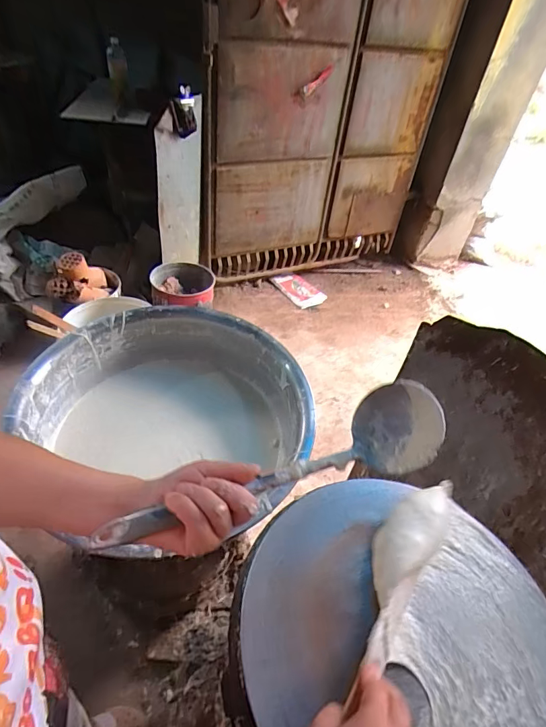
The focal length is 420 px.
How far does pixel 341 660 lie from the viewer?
437 mm

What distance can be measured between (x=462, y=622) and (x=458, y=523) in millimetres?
125

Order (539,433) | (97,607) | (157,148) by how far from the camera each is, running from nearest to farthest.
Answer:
(539,433)
(97,607)
(157,148)

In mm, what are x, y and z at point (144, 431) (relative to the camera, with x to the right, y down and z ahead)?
(-295, 155, 961)

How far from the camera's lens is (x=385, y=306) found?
2561 millimetres

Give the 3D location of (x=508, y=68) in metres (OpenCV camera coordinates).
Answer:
(1.148, -1.444, 2.046)

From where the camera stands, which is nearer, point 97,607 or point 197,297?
point 97,607

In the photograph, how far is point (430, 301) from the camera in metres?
2.675

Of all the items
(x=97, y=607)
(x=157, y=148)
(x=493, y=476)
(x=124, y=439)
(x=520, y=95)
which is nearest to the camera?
(x=493, y=476)

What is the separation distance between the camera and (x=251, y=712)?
0.410 m

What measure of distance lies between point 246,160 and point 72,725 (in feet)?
7.141

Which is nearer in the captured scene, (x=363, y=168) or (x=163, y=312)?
(x=163, y=312)

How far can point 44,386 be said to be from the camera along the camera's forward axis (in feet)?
2.798

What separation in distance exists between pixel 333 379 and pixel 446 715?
5.530 ft

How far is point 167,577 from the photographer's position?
40.09 inches

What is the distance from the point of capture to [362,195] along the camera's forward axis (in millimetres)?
2409

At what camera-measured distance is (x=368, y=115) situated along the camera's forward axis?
1.998 m

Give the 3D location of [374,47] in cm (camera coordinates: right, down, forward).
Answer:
(43.2, -134.1, 177.5)

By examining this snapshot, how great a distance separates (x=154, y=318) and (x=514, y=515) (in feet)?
2.839

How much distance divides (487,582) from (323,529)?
0.687 feet

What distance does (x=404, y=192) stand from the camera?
2.497 meters

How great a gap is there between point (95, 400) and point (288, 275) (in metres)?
2.012
